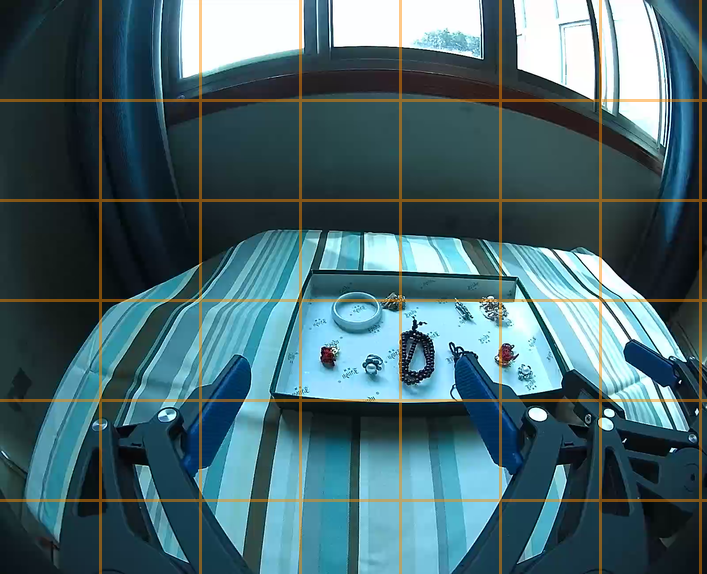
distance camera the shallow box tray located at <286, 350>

299 millimeters.

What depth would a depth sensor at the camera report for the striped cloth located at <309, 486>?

196 millimeters.

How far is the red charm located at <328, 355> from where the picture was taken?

306 millimeters.

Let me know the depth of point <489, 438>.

76 millimeters.

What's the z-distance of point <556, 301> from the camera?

391 millimeters.

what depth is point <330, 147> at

699 millimeters.

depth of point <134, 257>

609 millimeters.

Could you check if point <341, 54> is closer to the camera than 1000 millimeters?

Yes.

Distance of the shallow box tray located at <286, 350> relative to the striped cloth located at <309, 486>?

154 millimeters.

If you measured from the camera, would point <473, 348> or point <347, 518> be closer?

Point <347, 518>.

